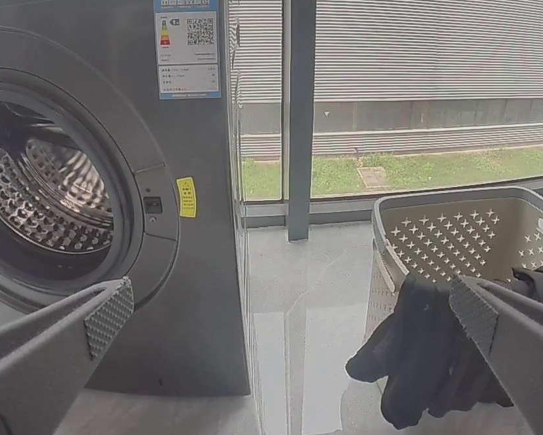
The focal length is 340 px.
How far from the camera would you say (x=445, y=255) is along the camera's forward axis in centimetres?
72.6

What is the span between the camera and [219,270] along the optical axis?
475 mm

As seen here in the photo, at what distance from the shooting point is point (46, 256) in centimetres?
54.1

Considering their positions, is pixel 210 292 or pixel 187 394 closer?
pixel 210 292

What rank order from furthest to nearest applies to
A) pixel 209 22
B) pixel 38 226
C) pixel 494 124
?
pixel 494 124, pixel 38 226, pixel 209 22

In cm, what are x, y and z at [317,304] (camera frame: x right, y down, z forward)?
(11.6, 22.8, 89.9)

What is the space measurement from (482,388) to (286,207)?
0.74m

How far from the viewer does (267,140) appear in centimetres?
102.8

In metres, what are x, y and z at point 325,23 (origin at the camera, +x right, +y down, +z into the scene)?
(0.156, -0.549, 0.853)

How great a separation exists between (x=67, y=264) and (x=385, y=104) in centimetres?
96.0

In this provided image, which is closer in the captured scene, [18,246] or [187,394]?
[18,246]

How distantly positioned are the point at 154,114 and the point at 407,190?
1.06m

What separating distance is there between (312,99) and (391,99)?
317 millimetres

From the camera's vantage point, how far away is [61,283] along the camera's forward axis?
496mm

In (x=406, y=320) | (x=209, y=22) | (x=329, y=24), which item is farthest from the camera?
(x=329, y=24)

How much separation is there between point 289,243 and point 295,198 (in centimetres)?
16.2

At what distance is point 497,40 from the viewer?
895 millimetres

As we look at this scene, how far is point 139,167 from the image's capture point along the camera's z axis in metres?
0.39

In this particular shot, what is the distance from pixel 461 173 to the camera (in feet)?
3.89

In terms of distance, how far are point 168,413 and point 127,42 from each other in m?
0.67

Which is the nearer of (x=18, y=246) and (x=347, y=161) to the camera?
(x=18, y=246)

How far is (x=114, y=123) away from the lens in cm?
35.6

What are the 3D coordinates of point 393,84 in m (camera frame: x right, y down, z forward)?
(0.388, -0.403, 0.970)
